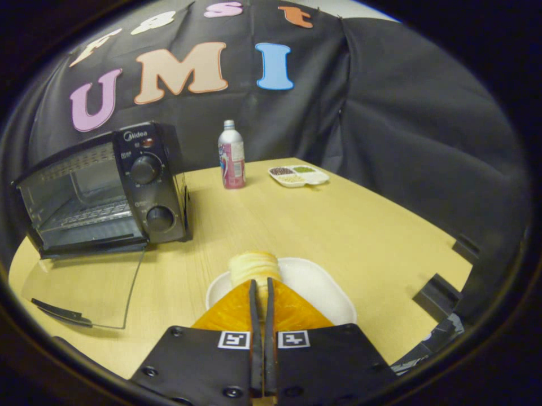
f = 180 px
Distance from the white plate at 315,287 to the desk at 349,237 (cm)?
13.7 centimeters.
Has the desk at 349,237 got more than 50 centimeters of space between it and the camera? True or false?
False.
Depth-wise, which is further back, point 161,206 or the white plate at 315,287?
Point 161,206.
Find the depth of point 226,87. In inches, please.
21.5 inches.
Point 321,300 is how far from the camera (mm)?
162 millimeters.
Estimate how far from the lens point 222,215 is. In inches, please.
13.9 inches.
